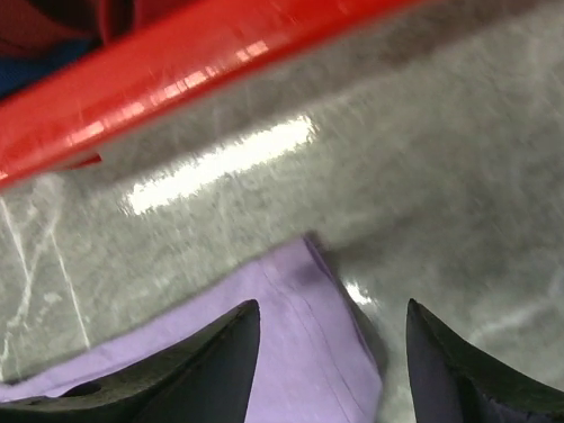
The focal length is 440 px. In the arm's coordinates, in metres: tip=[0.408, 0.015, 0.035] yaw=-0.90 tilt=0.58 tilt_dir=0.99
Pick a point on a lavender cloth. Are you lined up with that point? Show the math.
Lavender cloth: pixel (316, 386)
Going straight down, the gripper lands at: (345, 287)
Offset right in the picture: about -0.012 m
Offset up in the picture: about -0.046 m
Picture right, in the arm's axes = (cos(yaw), sin(yaw)) = (cos(-0.90), sin(-0.90)) = (0.622, -0.783)
Picture up, in the arm's axes = (-sin(yaw), cos(yaw)) = (0.783, 0.622)
Move = offset right * picture right + offset up * picture up = -0.012 * (0.622, -0.783) + (-0.046) * (0.783, 0.622) = (-0.043, -0.019) m
Target = tip + move = (0.408, 0.015) + (-0.043, -0.019) = (0.365, -0.004) m
Distance to move = sqrt((-0.043)^2 + (-0.019)^2) = 0.047 m
Lined up (within 0.02 m)? 0.047 >= 0.02, so no
